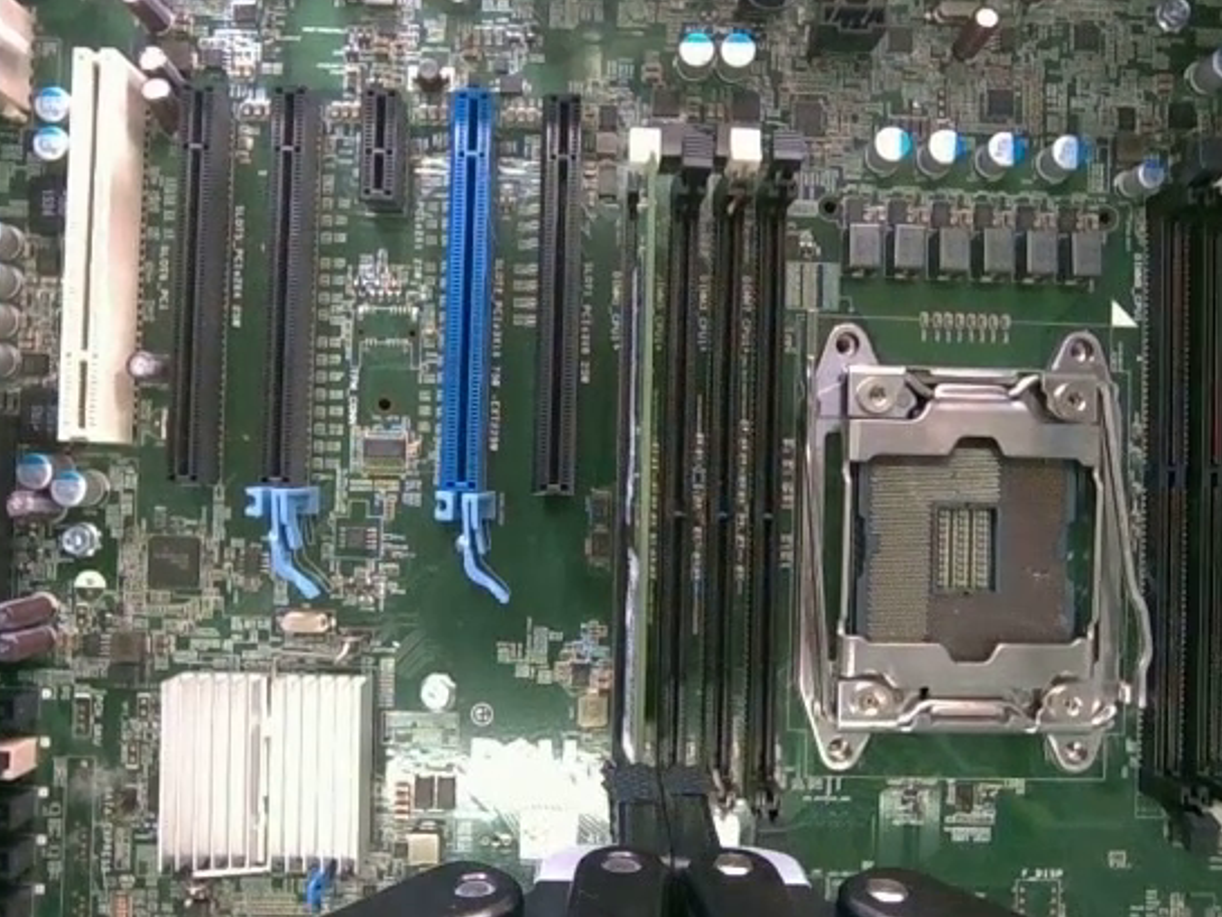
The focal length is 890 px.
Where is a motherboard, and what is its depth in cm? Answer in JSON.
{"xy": [754, 355], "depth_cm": 20.5}
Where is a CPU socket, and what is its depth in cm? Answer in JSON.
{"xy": [967, 550], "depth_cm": 20.4}
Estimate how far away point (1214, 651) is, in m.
0.206
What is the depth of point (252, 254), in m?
0.204
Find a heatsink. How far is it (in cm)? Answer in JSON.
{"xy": [265, 756], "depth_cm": 19.3}
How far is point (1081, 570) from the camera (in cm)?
20.5
